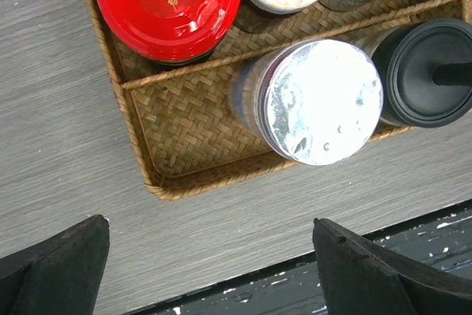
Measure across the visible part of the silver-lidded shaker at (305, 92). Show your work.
Physical size ≈ 5.6 cm
Opposite edges: (288, 47), (332, 163)
Apparent size = √((332 - 288)² + (163 - 47)²) = 124 px
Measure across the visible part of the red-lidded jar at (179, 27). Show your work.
Physical size ≈ 5.5 cm
Opposite edges: (109, 27), (229, 27)
Apparent size = 229 - 109 = 120 px
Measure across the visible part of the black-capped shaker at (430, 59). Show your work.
Physical size ≈ 6.1 cm
Opposite edges: (417, 23), (454, 120)
Apparent size = √((454 - 417)² + (120 - 23)²) = 104 px
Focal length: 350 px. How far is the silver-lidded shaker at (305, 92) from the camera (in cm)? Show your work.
Depth = focal length · physical size / apparent size = 350 · 5.6 / 124 = 15.8 cm
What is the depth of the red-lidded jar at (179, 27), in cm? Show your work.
Depth = focal length · physical size / apparent size = 350 · 5.5 / 120 = 16.0 cm
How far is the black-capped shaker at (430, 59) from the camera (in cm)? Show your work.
Depth = focal length · physical size / apparent size = 350 · 6.1 / 104 = 20.5 cm
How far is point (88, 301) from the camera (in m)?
0.12
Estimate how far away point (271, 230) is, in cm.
33.5
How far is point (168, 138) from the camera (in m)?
0.30
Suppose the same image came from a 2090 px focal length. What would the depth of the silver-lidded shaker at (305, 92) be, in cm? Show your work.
Depth = focal length · physical size / apparent size = 2090 · 5.6 / 124 = 94.4 cm
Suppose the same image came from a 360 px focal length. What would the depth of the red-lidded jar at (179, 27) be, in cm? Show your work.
Depth = focal length · physical size / apparent size = 360 · 5.5 / 120 = 16.5 cm
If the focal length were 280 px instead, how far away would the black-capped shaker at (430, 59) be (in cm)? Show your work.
Depth = focal length · physical size / apparent size = 280 · 6.1 / 104 = 16.4 cm
